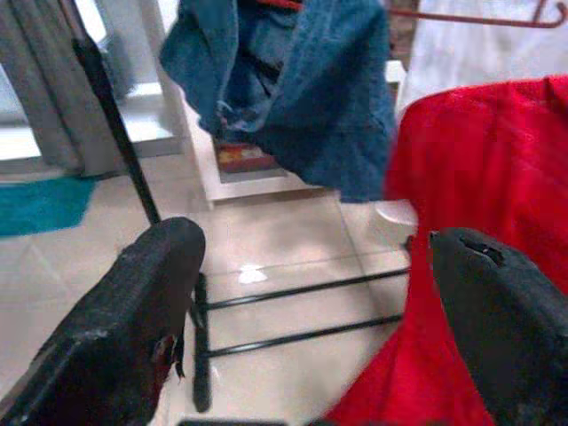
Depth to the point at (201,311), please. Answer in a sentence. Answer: The point at (201,311) sits 37.3 inches from the camera.
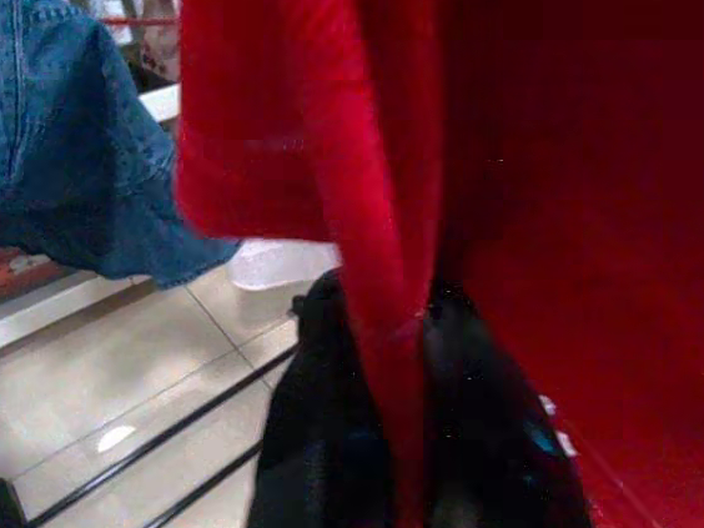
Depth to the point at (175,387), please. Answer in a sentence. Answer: The point at (175,387) sits 39.1 inches from the camera.
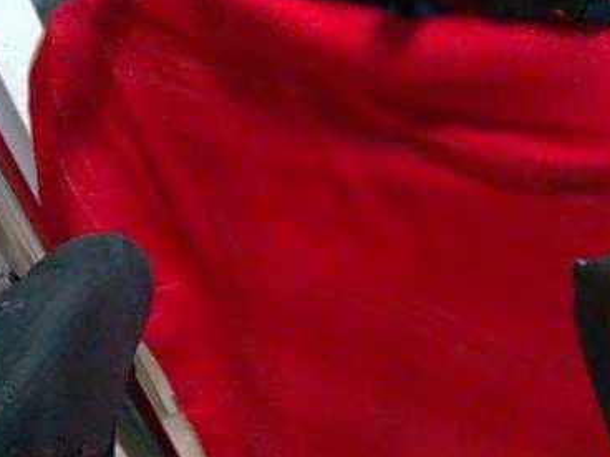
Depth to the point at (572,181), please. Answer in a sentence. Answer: The point at (572,181) sits 9.1 inches from the camera.
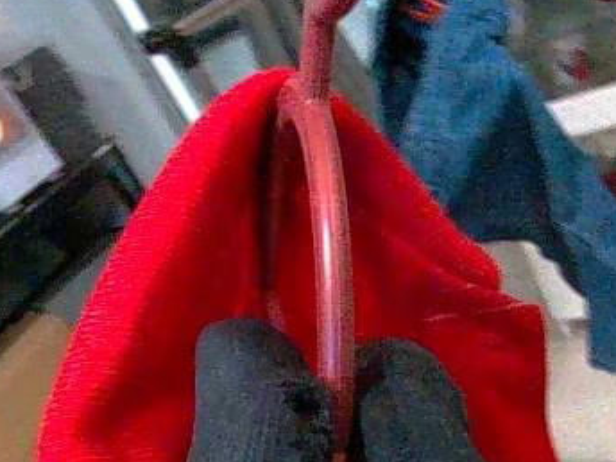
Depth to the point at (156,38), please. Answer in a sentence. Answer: The point at (156,38) sits 30.0 inches from the camera.
